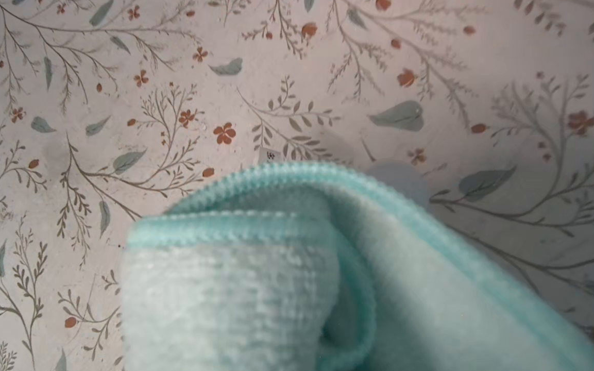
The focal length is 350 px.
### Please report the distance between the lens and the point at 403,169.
approx. 21.7cm

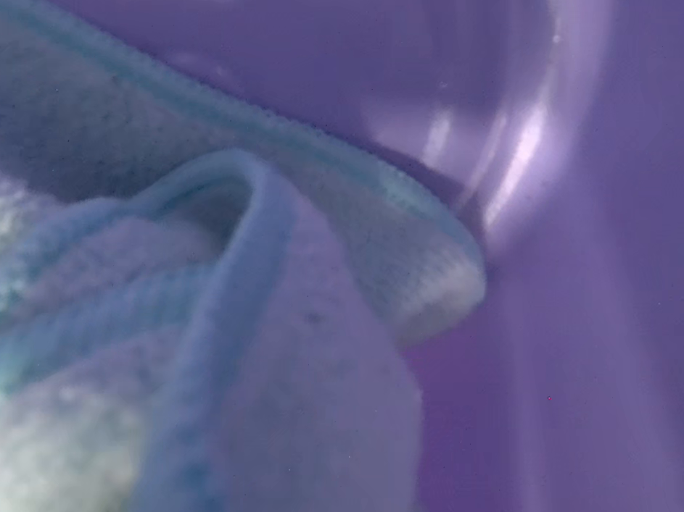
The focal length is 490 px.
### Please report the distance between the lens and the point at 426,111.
approx. 10.3cm

